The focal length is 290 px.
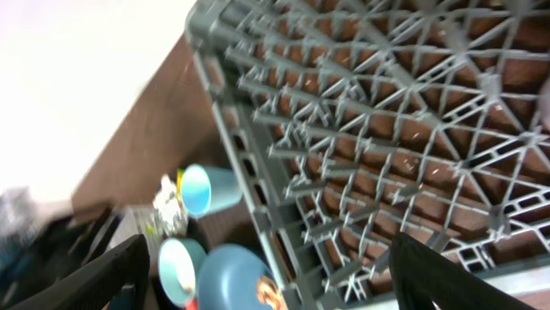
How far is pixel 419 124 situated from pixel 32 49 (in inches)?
26.13

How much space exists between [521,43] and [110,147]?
3.032 ft

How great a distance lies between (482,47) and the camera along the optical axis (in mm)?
278

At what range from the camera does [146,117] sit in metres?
0.707

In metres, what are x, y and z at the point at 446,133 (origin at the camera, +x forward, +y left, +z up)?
(0.299, -0.180, 0.023)

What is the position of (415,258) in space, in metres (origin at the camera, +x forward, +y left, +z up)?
(0.076, -0.037, -0.028)

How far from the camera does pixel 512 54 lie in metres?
0.259

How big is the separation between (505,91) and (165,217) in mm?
597

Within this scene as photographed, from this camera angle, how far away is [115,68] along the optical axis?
63.2 cm

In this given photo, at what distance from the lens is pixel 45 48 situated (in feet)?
1.728

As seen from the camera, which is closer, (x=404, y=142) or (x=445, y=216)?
(x=445, y=216)

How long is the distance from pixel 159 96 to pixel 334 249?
0.526 m

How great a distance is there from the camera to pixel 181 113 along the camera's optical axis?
61.4cm

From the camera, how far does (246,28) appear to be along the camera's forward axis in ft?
1.514

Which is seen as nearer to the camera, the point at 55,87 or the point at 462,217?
the point at 462,217

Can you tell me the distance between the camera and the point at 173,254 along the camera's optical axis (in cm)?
57.2

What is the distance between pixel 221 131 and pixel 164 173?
1.085 feet

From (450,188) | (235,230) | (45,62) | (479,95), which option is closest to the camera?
(479,95)

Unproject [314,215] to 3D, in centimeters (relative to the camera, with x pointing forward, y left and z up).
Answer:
(39.8, -5.4, -8.4)

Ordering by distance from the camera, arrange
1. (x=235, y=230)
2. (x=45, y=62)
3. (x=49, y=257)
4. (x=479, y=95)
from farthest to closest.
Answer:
(x=45, y=62), (x=235, y=230), (x=49, y=257), (x=479, y=95)

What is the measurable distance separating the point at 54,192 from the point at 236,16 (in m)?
0.968

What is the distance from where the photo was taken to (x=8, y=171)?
0.793m

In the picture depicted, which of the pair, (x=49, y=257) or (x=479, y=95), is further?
(x=49, y=257)
